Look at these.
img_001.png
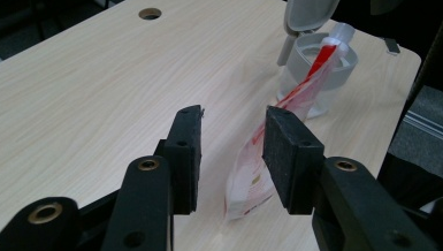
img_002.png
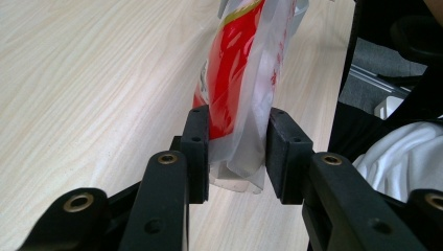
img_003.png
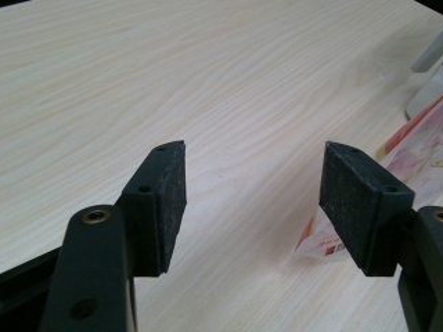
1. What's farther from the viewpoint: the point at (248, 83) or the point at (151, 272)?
the point at (248, 83)
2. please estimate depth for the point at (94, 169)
about 10.1 inches
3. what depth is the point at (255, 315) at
about 8.0 inches
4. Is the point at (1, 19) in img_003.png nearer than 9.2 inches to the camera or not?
no
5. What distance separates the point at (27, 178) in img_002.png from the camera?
about 8.7 inches
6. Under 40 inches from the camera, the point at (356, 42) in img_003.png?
yes
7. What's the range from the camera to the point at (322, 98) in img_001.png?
about 14.1 inches
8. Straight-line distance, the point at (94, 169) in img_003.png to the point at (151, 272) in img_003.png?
about 7.7 inches
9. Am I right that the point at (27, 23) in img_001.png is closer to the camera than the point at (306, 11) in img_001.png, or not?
no
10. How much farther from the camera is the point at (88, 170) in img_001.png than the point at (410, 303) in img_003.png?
9.9 inches
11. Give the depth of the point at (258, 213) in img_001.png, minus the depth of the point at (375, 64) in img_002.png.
-41.1 inches
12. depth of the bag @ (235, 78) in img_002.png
about 4.1 inches
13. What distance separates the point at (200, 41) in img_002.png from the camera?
about 13.5 inches
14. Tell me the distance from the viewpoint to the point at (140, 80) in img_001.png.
about 16.5 inches
